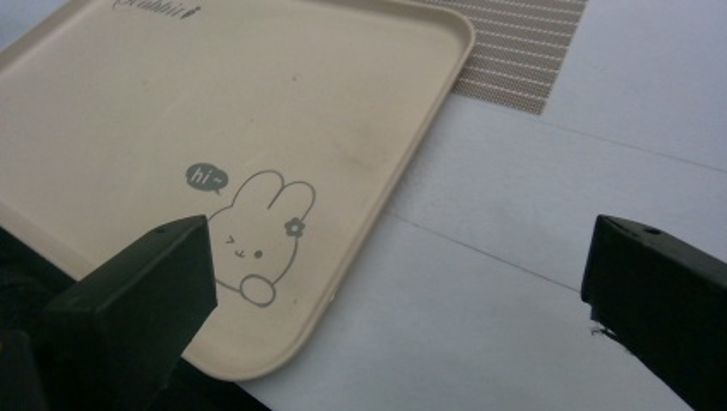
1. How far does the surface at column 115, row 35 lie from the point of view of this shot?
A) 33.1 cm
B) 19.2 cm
A
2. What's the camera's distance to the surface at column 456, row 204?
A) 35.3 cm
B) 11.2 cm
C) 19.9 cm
C
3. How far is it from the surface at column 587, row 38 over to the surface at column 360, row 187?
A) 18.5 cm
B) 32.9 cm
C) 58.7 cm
A
